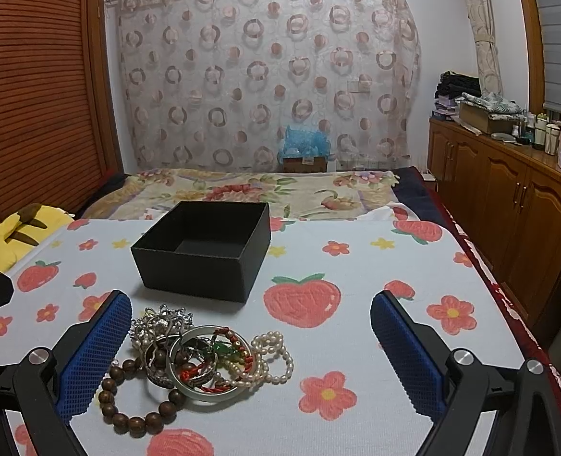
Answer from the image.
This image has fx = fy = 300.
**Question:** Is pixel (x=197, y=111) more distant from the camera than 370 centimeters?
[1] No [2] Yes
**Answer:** 1

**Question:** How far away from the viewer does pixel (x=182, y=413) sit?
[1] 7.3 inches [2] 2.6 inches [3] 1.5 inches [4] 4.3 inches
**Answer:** 1

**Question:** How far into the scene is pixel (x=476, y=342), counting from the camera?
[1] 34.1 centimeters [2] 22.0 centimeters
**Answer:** 2

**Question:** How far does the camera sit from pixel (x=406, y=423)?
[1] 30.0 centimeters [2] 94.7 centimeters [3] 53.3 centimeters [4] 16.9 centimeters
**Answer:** 4

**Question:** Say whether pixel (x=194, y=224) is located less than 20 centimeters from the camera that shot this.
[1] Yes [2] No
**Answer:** 2

